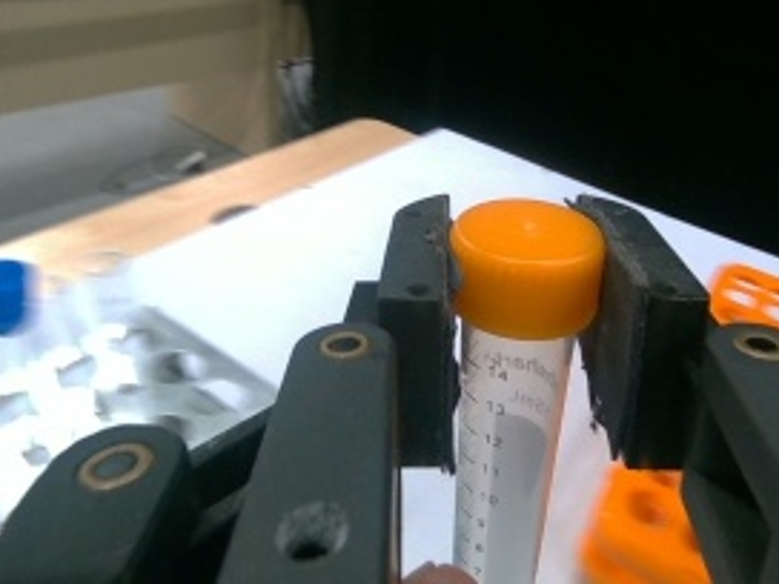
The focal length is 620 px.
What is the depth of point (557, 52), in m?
1.248
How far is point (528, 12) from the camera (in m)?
1.262
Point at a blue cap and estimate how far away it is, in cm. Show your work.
Position in the image: (1, 276)
Opposite edges: (1, 261), (1, 333)
Apparent size = 333 - 261 = 72 px
Real size ≈ 2.2 cm
Depth = focal length * real size / apparent size = 620 * 2.2 / 72 = 18.9 cm
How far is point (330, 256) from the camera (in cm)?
43.7
